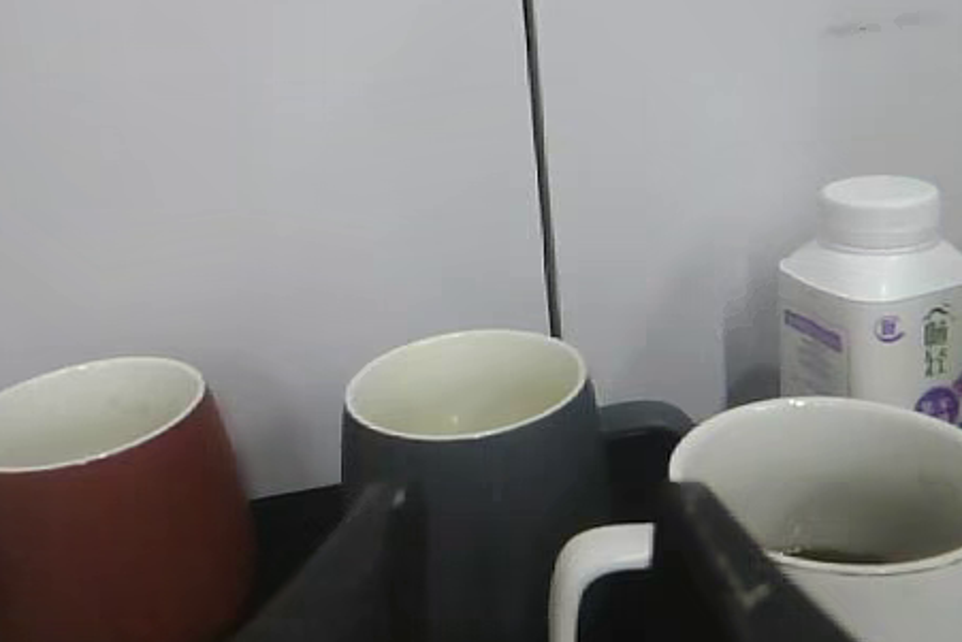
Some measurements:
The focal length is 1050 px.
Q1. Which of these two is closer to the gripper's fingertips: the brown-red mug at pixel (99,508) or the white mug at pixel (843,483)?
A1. The white mug

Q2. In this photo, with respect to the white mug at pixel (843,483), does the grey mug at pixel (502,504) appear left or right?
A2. Left

